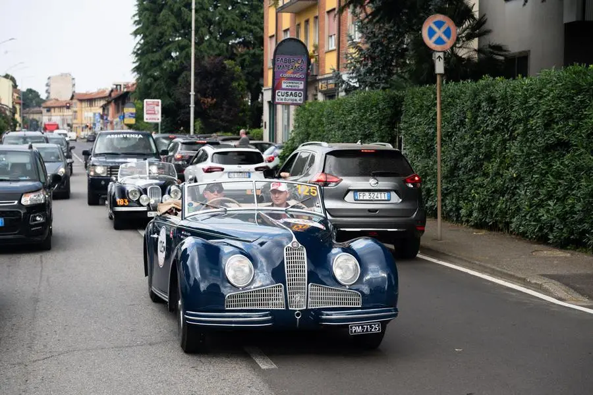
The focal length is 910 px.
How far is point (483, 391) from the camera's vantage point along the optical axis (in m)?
6.13

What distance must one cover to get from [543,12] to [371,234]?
42.5 ft

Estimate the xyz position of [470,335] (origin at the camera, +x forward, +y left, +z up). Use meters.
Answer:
(8.08, -1.54, -1.22)

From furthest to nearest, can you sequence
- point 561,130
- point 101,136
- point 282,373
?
point 101,136
point 561,130
point 282,373

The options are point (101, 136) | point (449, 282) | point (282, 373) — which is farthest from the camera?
point (101, 136)

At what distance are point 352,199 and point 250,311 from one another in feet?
21.1

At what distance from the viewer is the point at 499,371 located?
6699 millimetres

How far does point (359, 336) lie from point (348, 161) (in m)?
6.13

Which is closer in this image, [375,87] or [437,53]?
[437,53]

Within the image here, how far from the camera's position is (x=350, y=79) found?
28875 millimetres

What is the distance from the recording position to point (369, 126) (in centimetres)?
2202

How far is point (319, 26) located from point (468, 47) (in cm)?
2261

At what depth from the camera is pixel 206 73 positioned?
59.8m

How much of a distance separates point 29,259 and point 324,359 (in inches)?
293

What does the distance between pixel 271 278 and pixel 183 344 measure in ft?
3.19

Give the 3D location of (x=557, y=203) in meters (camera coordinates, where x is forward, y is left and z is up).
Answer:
(13.55, -3.87, -0.08)

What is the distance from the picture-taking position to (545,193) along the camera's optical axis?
1378cm

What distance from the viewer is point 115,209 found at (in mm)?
17453

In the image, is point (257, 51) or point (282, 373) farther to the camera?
point (257, 51)

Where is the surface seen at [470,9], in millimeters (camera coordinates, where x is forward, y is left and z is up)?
(19297, -3682, 3974)

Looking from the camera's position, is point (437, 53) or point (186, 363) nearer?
point (186, 363)

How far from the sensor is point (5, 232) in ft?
43.9

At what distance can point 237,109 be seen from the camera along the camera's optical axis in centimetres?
6084
